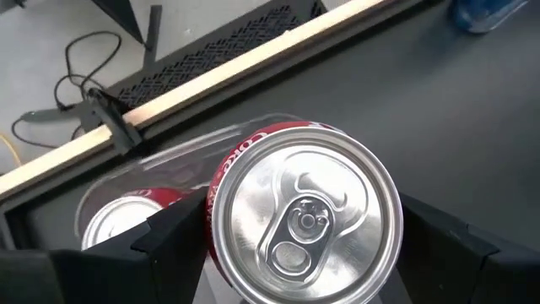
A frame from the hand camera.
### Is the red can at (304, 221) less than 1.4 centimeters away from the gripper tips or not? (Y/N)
N

